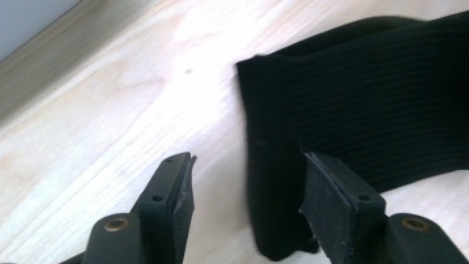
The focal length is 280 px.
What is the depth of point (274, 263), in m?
0.15
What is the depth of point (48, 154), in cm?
14.2
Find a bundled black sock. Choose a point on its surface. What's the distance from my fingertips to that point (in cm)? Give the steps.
Where the fingertips would meet: pixel (246, 175), depth ~ 11.4 cm
Bundled black sock: pixel (375, 94), depth ~ 12.5 cm
Ahead = object depth - fingertip depth = 12.5 - 11.4 = 1.1 cm
Right of the fingertips ~ 5.9 cm
Down from the fingertips ~ -3.5 cm
Total distance = sqrt(ahead**2 + right**2 + down**2) = sqrt(1.1**2 + 5.9**2 + (-3.5)**2) = 6.9 cm
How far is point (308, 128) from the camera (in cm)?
12.6
